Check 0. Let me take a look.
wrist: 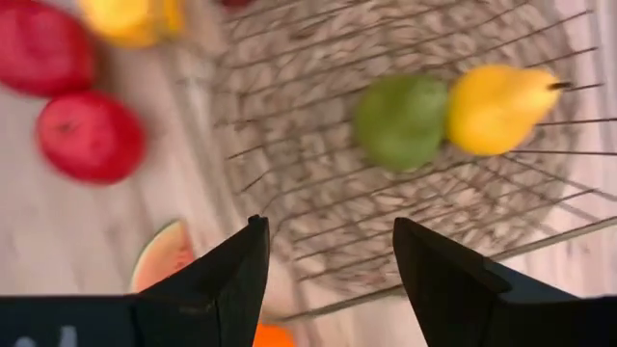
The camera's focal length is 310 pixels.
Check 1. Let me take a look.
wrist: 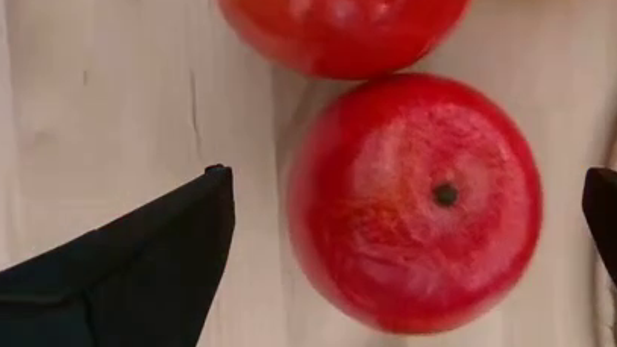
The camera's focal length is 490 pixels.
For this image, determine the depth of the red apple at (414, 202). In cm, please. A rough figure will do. Around 12 cm
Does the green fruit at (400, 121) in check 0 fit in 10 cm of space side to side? Yes
